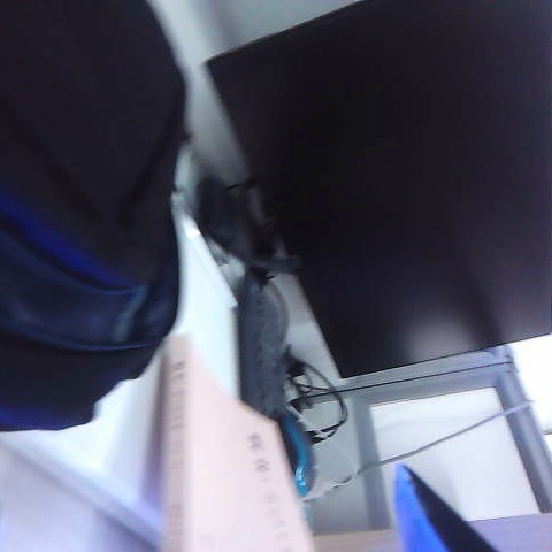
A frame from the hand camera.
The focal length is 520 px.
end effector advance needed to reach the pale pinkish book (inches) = 7.2
